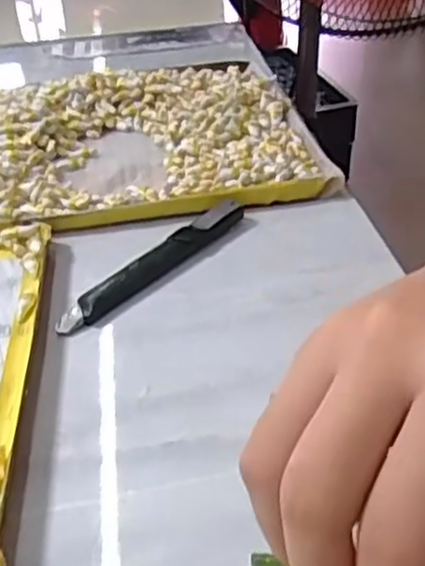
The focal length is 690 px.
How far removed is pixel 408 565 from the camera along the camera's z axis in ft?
0.478

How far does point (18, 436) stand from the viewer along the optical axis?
0.268 meters

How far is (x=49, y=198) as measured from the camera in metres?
0.404

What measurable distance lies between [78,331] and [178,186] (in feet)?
0.465

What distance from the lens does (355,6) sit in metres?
0.780

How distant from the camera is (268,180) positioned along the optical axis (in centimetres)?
41.9

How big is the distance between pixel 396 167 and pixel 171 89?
157.3cm

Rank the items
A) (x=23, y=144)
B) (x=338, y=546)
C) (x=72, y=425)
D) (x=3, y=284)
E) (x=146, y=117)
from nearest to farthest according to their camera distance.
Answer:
(x=338, y=546) < (x=72, y=425) < (x=3, y=284) < (x=23, y=144) < (x=146, y=117)

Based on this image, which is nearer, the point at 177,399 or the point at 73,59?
the point at 177,399

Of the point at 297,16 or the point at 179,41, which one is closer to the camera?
the point at 179,41

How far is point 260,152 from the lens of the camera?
45.6 cm

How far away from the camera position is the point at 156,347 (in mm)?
310

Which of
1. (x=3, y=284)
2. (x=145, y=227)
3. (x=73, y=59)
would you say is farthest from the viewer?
(x=73, y=59)

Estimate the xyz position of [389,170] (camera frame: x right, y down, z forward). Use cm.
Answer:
(50.0, -31.9, 199.2)

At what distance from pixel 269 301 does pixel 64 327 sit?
10.0cm

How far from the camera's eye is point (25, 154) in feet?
1.503

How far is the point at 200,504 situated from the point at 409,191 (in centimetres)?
190.7

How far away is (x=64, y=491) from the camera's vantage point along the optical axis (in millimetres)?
246

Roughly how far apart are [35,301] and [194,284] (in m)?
0.080

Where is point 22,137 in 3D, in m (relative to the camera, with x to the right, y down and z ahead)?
(-0.129, -0.099, 0.466)

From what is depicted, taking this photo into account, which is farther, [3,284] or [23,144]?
[23,144]

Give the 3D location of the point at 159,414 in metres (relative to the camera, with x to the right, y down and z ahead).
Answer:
(-0.022, 0.054, 0.275)

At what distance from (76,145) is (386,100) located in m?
1.537
